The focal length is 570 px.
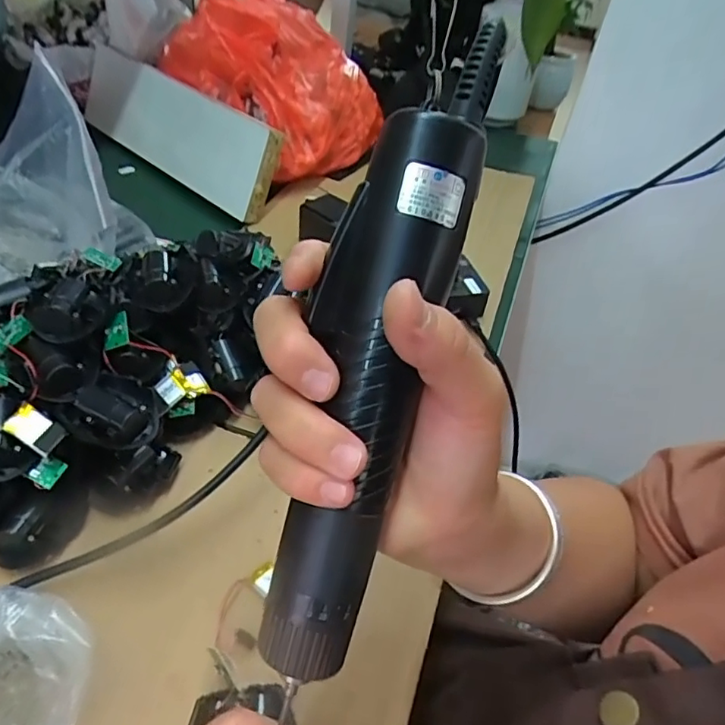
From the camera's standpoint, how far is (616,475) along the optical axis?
1.18m

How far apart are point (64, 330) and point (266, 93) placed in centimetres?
46.8

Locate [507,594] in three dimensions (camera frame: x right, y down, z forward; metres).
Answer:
(0.070, 0.111, 0.275)

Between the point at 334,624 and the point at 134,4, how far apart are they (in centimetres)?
88.3

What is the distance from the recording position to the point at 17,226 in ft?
1.93

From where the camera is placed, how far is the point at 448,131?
184 millimetres

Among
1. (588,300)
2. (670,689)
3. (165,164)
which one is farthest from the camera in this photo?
(588,300)

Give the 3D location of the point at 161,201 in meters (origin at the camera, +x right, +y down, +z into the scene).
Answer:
(-0.268, -0.215, 0.767)

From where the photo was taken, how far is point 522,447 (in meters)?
1.19

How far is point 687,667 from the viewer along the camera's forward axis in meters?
0.23

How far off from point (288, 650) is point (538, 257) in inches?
34.25

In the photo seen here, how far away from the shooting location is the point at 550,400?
1.14 metres

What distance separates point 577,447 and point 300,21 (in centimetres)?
91.3

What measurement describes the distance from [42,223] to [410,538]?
56.2cm

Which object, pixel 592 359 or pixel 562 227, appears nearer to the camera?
pixel 562 227

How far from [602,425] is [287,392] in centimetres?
108.4

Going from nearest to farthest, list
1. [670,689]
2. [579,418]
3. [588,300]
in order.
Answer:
1. [670,689]
2. [588,300]
3. [579,418]

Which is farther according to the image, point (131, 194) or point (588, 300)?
point (588, 300)

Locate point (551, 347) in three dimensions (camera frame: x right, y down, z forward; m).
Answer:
(0.359, -0.028, 1.092)

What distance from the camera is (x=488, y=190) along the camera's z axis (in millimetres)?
968

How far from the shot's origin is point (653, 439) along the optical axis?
111.8 centimetres

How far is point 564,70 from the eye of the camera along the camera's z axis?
134.0 cm

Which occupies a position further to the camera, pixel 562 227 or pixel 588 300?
pixel 588 300
